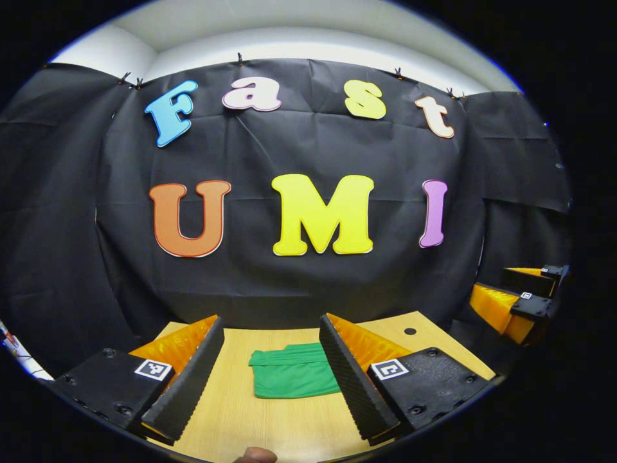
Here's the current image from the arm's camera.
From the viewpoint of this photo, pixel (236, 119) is 0.613 m away.
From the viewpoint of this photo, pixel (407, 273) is 0.763 m away.
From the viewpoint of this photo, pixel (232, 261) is 0.651 m away.
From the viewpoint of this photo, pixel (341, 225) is 0.696 m away.
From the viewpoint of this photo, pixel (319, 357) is 0.570 m away.
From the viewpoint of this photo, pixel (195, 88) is 0.545 m away.
